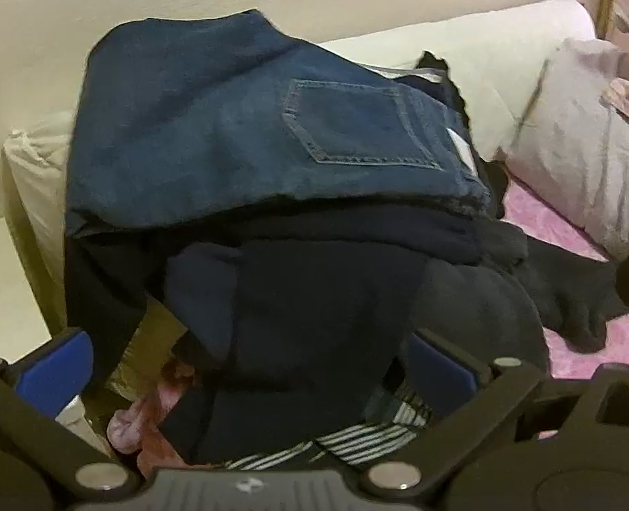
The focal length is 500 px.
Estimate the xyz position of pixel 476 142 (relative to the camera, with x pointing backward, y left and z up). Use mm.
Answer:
(-854, -295, 197)

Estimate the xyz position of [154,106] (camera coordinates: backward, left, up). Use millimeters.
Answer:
(-446, 151, 142)

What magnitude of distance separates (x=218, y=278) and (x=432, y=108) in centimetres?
33.5

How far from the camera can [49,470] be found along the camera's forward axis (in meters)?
0.060

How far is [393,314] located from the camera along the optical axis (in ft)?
1.582

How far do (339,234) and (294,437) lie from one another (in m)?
0.209

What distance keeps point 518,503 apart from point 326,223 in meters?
0.427

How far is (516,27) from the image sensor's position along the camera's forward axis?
2.827 ft

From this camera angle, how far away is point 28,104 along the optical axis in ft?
1.613

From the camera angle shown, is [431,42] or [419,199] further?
[431,42]

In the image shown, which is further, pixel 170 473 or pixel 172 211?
pixel 172 211

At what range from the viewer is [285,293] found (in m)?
0.470

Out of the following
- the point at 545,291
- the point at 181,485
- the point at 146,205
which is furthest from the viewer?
the point at 545,291

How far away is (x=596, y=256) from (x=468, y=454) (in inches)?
33.89

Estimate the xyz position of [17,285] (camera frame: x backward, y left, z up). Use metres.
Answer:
(-0.493, 0.331, -0.039)

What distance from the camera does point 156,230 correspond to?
468 millimetres

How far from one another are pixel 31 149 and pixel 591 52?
3.288 feet

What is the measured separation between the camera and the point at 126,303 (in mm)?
498

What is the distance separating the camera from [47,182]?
478 mm

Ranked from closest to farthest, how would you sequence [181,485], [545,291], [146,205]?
[181,485] → [146,205] → [545,291]

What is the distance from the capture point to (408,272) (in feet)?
1.611

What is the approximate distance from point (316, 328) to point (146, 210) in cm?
19.1
